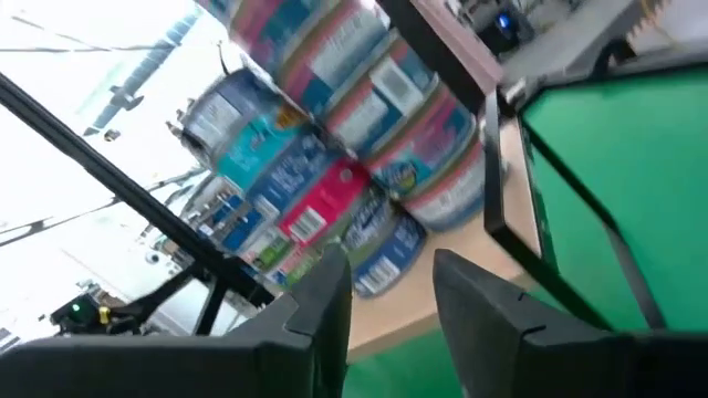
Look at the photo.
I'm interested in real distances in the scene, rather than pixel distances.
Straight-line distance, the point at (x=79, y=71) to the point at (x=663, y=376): 4.53 meters.
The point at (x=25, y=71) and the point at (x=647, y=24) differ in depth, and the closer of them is the point at (x=647, y=24).
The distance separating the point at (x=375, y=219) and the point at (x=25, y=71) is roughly 4.35 meters.
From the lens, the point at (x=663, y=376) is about 0.04 meters away.
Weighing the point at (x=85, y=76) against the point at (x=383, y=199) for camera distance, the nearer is the point at (x=383, y=199).
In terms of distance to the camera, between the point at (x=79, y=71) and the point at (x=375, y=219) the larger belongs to the point at (x=79, y=71).
